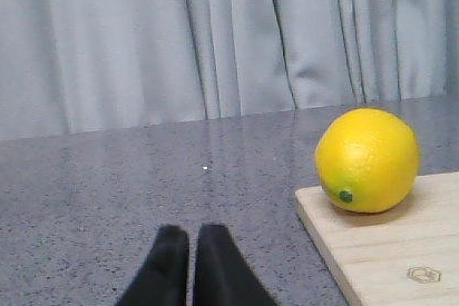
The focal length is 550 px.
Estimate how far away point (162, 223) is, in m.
0.440
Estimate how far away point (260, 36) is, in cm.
72.8
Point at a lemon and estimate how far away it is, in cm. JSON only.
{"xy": [367, 155], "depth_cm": 34.9}
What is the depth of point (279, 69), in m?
0.747
